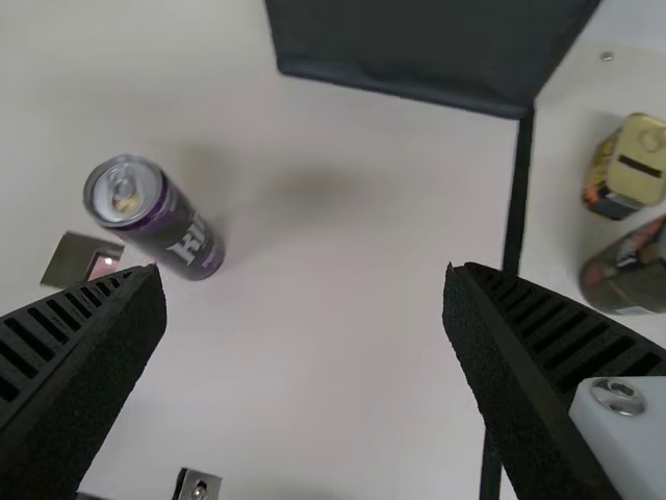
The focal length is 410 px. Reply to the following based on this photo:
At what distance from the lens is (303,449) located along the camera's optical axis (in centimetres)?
36.5

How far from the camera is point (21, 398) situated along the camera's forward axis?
0.066 m

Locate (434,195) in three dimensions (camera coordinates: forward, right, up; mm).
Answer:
(437, 107, 58)

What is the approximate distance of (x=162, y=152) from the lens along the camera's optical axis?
0.457m

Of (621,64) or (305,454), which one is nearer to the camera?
(305,454)

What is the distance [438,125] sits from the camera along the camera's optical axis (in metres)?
0.463

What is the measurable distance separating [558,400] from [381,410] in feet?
1.086

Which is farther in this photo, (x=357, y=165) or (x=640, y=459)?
(x=357, y=165)

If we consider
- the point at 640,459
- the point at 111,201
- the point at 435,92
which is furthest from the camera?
the point at 435,92

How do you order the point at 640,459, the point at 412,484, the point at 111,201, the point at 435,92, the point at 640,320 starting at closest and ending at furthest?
the point at 640,459 → the point at 111,201 → the point at 412,484 → the point at 640,320 → the point at 435,92

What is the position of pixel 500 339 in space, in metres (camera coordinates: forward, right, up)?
(0.082, 0.034, -0.018)

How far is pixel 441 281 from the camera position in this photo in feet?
1.344

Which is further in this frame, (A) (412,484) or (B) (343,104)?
(B) (343,104)

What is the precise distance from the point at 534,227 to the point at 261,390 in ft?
1.050

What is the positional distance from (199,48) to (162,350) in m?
0.362

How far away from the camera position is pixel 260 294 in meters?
0.408

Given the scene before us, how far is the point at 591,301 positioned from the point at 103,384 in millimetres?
433

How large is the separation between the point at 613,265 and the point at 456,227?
142 mm

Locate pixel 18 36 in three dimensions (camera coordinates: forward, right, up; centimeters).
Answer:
(51.0, -39.7, 26.7)

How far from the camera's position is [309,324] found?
399 mm

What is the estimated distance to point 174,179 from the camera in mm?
447

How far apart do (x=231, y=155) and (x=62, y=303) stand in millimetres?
387

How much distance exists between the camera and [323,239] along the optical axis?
424 millimetres
